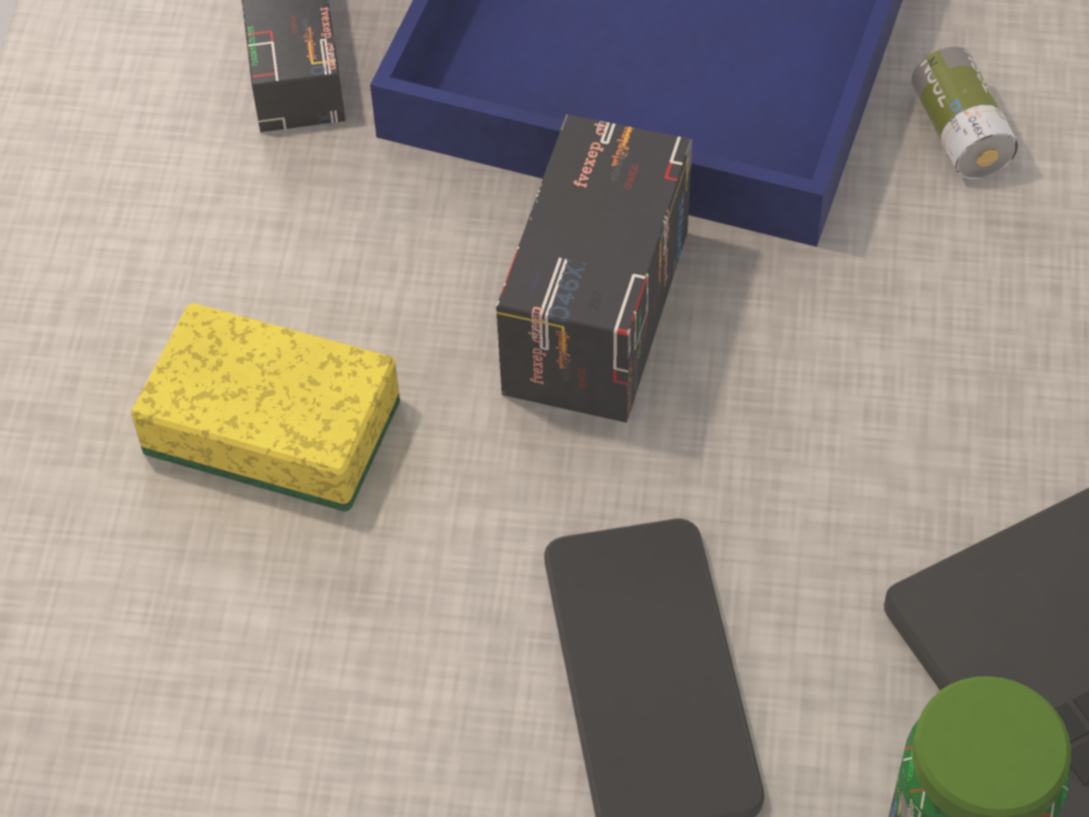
Prompt: Tell me: the jar seen at (985, 754) or the surface at (1027, 600), which is nearer the camera?
Response: The jar seen at (985, 754).

Prompt: Tell me: the surface at (869, 105) or the phone seen at (652, 674), which is nearer the camera?
Response: The phone seen at (652, 674).

Prompt: I'd like the distance from the camera to the battery seen at (964, 113).
Response: 45.7 inches.

Prompt: Tell me the distance from the viewpoint to the sponge seen at (268, 406).
Response: 42.0 inches.

Prompt: Estimate the distance from the camera to the surface at (379, 430).
Response: 42.7 inches.

Prompt: Compute the depth of the surface at (936, 643) in camera coordinates.
Response: 40.0 inches.

Prompt: From the surface at (290, 17), how far is the battery seen at (964, 113)?
Response: 13.5 inches.

Prompt: Report the depth value at the surface at (290, 17).
Response: 47.2 inches.

